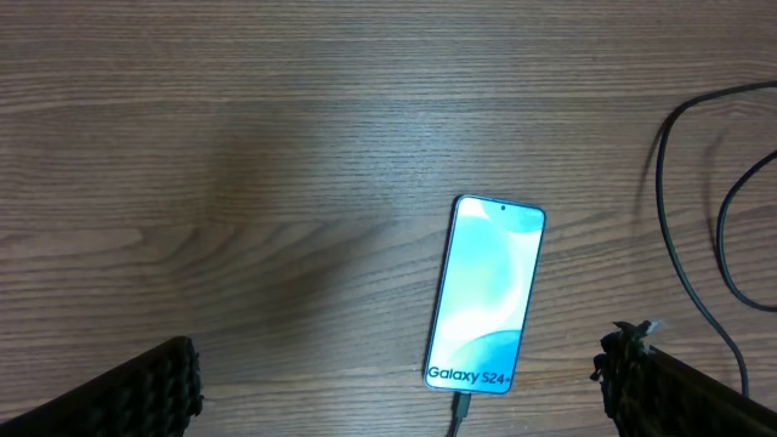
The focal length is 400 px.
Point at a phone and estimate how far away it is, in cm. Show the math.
Pixel: (498, 228)
Endpoints: (467, 391), (502, 200)
Apparent size = sqrt((502 - 467)**2 + (391 - 200)**2) = 194 px
Physical size ~ 15.8 cm
Depth = focal length * physical size / apparent size = 400 * 15.8 / 194 = 32.6 cm
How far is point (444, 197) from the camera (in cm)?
31.1
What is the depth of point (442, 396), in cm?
32.8
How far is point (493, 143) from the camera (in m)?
0.311
